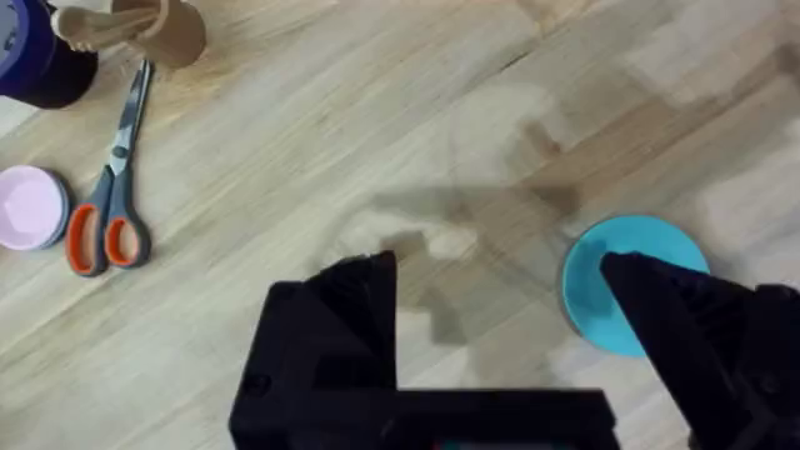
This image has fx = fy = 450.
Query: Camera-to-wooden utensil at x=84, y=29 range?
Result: 33.9 centimetres.
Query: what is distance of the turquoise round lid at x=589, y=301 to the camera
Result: 37.5 centimetres.
